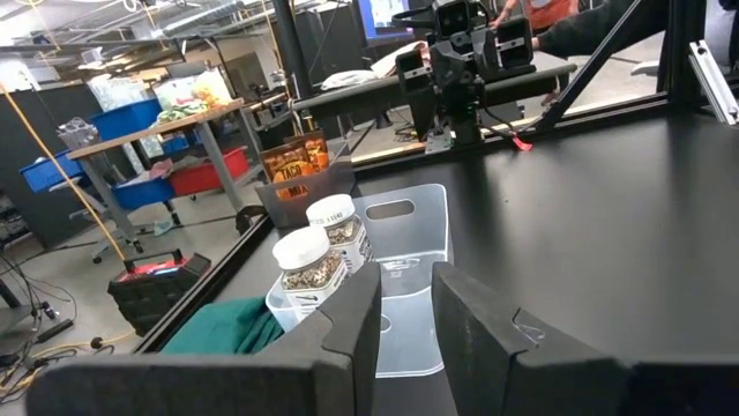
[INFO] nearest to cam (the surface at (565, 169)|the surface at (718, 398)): surface at (718, 398)
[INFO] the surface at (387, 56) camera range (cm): 118.2
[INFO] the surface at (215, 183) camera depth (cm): 322.1
